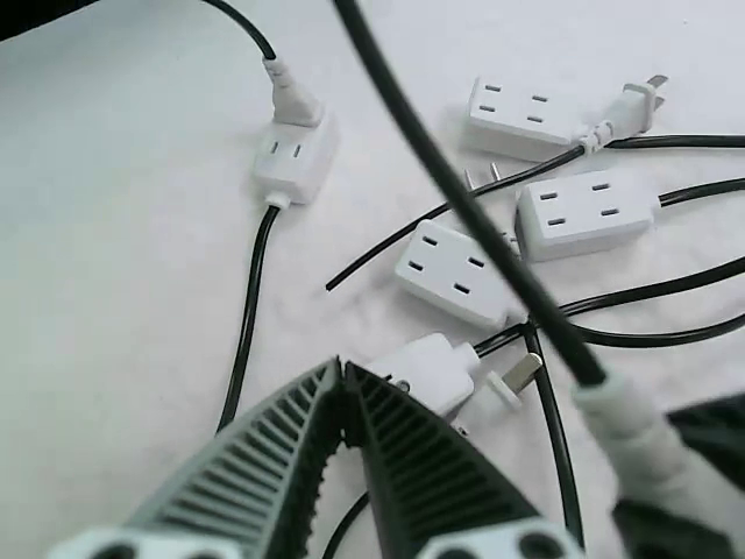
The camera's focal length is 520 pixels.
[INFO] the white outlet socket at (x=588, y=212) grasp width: 0.033 m
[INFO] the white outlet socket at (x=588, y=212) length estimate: 0.063 m
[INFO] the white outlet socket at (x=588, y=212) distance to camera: 0.219 m
